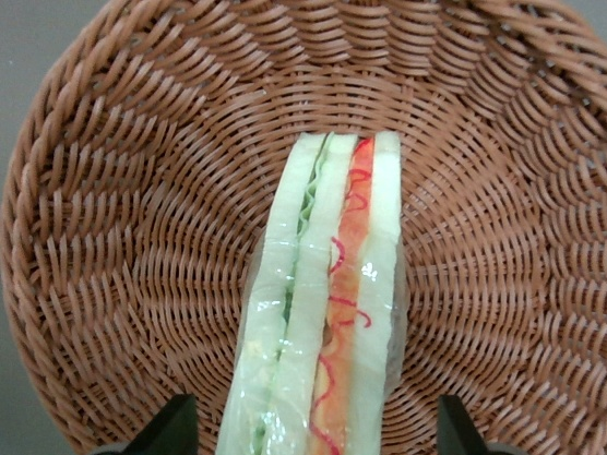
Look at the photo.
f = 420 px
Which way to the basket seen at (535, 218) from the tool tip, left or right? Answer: right
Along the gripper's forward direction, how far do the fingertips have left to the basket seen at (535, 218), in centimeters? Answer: 5.9 cm
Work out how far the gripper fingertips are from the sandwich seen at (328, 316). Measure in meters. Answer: 0.043 m
